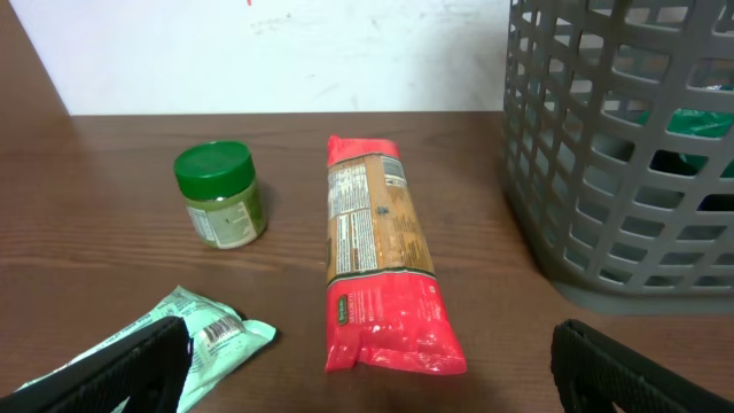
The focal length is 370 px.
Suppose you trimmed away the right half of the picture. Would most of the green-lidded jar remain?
yes
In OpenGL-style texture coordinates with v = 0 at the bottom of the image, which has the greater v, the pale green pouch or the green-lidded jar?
the green-lidded jar
